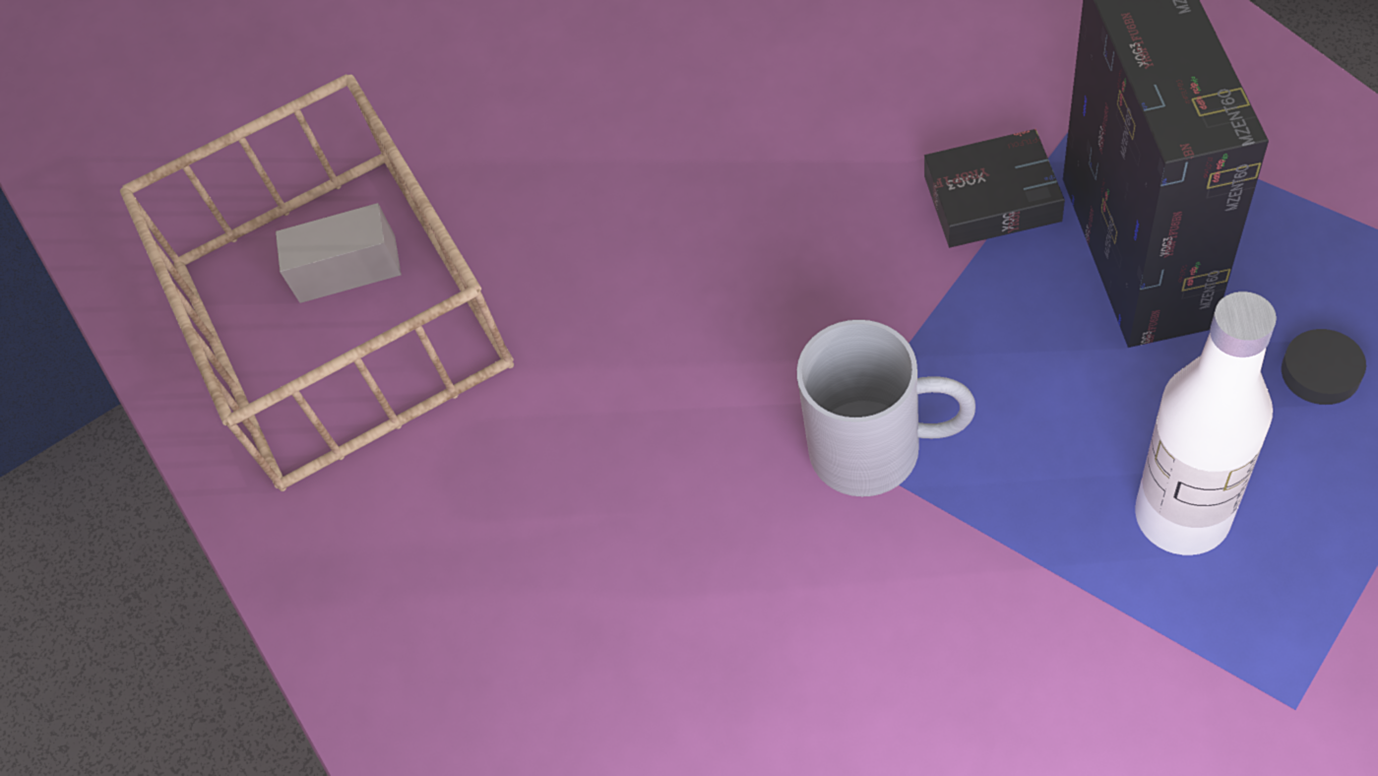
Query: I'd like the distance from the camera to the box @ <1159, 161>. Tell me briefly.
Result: Close to 88.0 cm.
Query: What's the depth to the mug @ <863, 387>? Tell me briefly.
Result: 102.9 cm, roughly.
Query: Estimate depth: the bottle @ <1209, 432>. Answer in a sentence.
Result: It's 83.6 cm away.
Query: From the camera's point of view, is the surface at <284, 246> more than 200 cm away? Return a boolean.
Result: false
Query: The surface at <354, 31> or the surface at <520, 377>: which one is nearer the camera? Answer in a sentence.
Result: It looks like the surface at <520, 377> is nearer.
